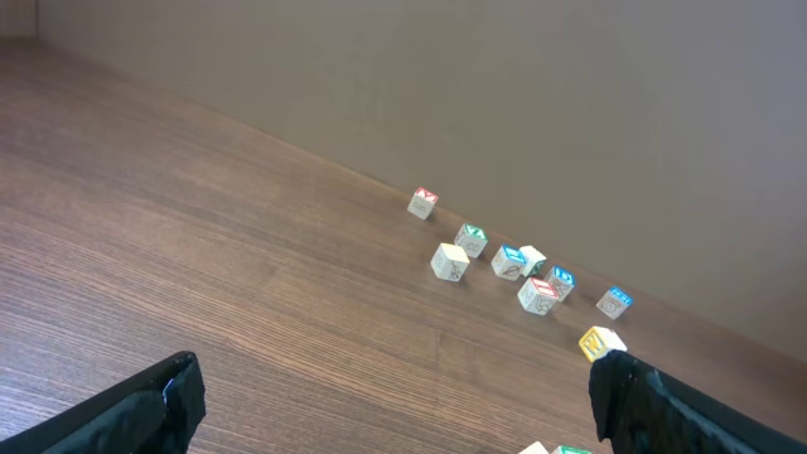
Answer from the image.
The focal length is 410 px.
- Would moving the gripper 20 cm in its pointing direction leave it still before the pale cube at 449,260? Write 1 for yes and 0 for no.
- 1
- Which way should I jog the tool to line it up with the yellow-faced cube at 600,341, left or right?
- Right.
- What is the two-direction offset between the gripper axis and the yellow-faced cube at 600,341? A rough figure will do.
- Right by 22 cm; down by 24 cm.
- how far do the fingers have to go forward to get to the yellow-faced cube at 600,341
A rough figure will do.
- 28 cm.
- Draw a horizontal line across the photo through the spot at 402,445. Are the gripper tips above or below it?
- Above.
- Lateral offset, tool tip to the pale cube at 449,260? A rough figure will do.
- Right by 5 cm.
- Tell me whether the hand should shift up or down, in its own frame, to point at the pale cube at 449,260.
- Down.
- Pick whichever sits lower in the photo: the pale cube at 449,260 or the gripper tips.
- The gripper tips.
